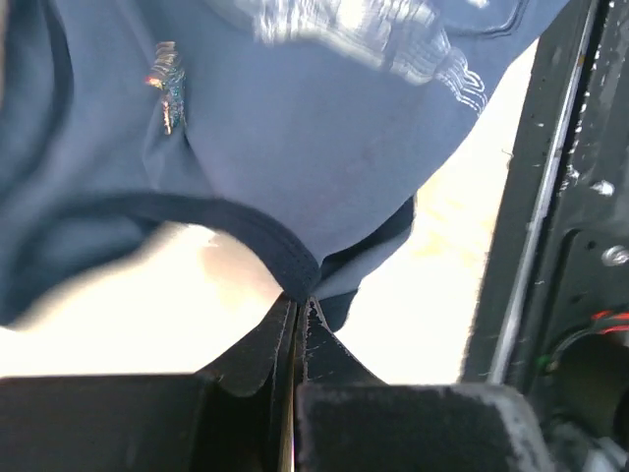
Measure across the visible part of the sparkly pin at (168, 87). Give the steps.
Real size ≈ 4.3 cm
Opposite edges: (156, 49), (180, 123)
Apparent size = √((180 − 156)² + (123 − 49)²) = 78 px
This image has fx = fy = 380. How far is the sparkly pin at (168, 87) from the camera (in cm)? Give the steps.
Distance = focal length × real size ÷ apparent size = 380 × 4.3 ÷ 78 = 20.9 cm
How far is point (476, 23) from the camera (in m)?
0.230
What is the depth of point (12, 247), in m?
0.220
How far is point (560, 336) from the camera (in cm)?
28.4
